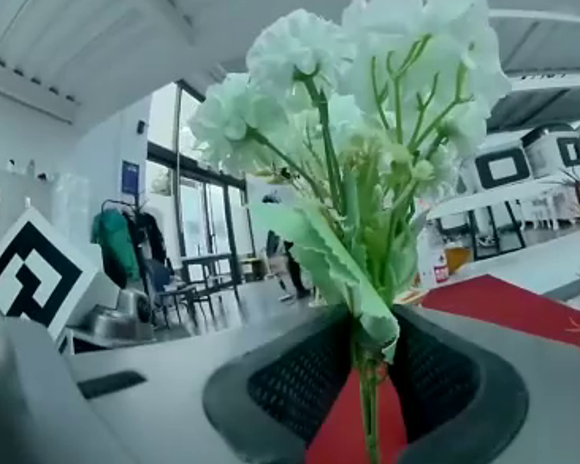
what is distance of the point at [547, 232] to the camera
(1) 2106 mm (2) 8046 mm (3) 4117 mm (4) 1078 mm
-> (1)
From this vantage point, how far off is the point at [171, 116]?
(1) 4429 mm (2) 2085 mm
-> (1)
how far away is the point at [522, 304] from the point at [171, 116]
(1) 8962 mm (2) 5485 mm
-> (2)
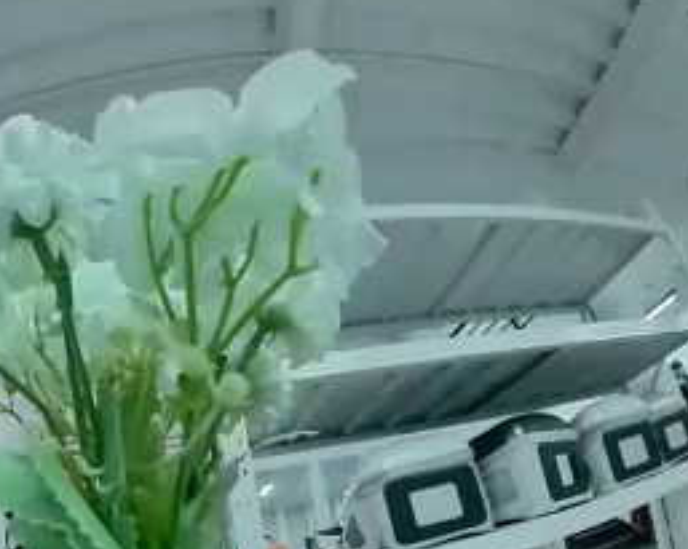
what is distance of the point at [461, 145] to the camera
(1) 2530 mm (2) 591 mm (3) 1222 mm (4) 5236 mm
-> (1)
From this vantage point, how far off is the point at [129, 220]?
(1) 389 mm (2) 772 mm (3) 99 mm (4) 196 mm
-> (3)
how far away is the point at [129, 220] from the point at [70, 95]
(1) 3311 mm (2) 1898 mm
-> (2)
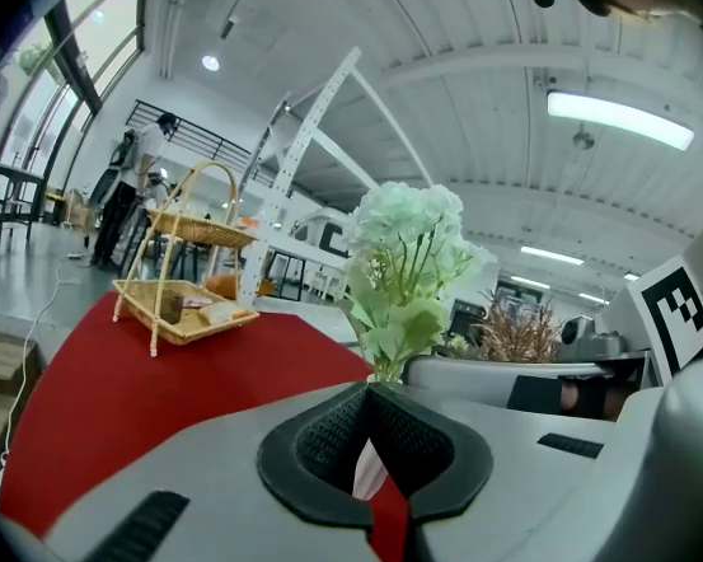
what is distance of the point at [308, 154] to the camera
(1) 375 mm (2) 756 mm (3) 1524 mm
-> (2)
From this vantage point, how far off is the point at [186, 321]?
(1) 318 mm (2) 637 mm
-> (1)
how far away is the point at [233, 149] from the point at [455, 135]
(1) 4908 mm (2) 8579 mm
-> (1)
